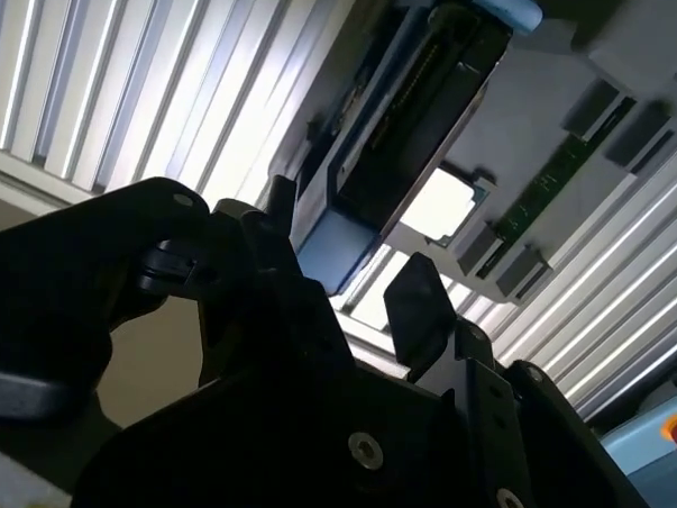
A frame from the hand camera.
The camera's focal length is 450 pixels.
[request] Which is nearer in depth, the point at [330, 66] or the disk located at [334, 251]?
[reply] the disk located at [334, 251]
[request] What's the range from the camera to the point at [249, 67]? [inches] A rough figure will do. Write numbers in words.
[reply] ten inches
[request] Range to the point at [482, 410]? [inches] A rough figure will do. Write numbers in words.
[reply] three inches
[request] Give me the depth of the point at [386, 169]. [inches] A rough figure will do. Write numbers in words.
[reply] five inches
